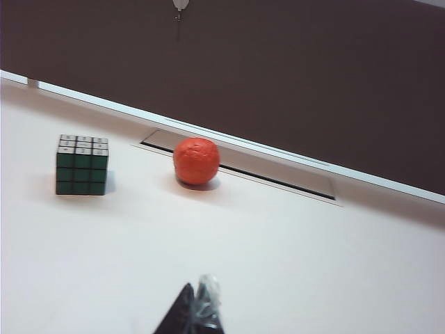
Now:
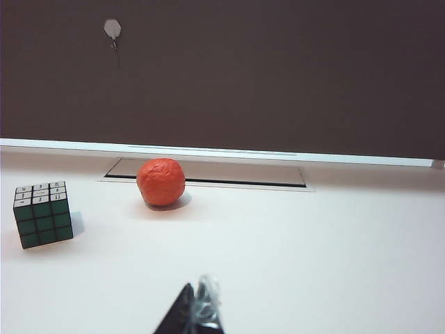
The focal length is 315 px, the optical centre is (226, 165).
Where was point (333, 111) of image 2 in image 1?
[381, 131]
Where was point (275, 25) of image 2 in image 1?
[344, 30]
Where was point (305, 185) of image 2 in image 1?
[334, 197]
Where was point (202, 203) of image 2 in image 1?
[230, 191]
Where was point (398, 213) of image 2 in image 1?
[426, 250]
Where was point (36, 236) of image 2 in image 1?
[71, 184]
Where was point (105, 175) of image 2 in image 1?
[141, 142]
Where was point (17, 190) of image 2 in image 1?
[62, 137]
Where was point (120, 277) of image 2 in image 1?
[143, 244]
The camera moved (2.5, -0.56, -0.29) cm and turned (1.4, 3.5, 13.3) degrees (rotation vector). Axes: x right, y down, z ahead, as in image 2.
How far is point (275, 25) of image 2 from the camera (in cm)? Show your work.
In image 1: (344, 30)
Lens distortion: small
Without the rotation = (344, 30) rotated by (-1.4, -3.5, -13.3) degrees = (289, 21)
Shift in x = 289 - 275 = 14 px
Pixels from centre = 289 - 226 = 63 px
Depth = (focal length * move right - pixels from centre * move ahead) / shift = (315 * 2.5 - 63 * (-0.29)) / 14 = (787.5 - (-18.27)) / 14 = 805.77 / 14 = 57.6 cm
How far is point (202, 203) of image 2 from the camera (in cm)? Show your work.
In image 1: (230, 191)
Lens distortion: small
Without the rotation = (230, 191) rotated by (-1.4, -3.5, -13.3) degrees = (218, 199)
Shift in x = 218 - 202 = 16 px
Pixels from centre = 218 - 226 = -8 px
Depth = (focal length * move right - pixels from centre * move ahead) / shift = (315 * 2.5 - (-8) * (-0.29)) / 16 = (787.5 - 2.32) / 16 = 785.18 / 16 = 49.1 cm
